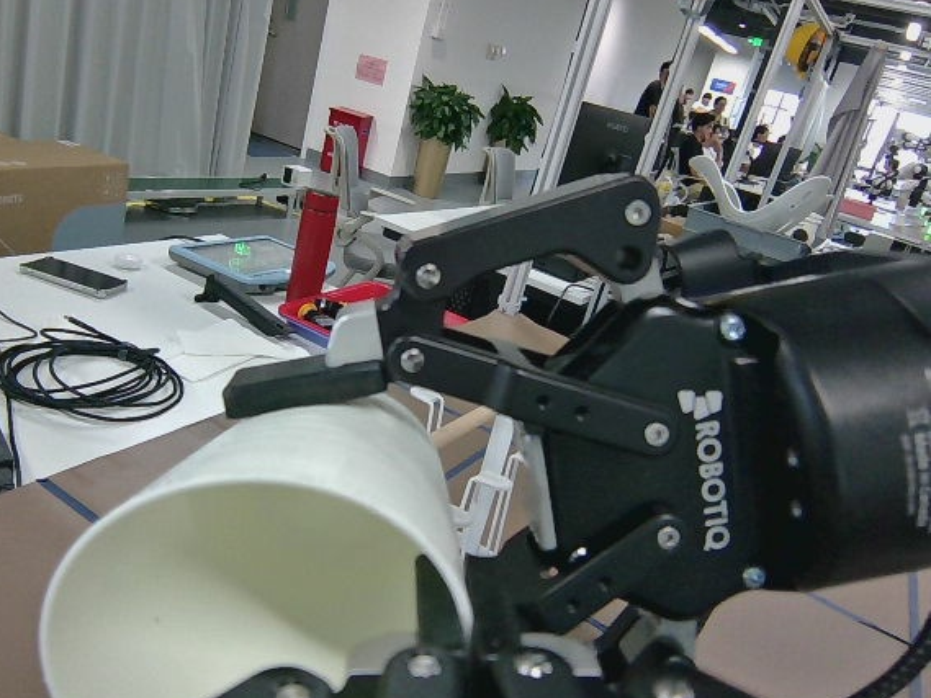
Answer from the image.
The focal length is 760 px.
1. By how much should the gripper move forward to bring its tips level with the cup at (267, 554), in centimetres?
3.8 cm
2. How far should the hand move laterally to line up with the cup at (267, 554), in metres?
left by 0.050 m
